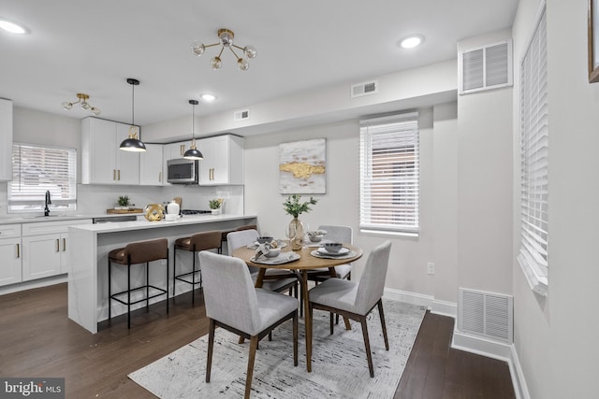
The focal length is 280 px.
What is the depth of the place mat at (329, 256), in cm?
223.0
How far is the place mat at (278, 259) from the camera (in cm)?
208.6
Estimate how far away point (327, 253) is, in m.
2.283
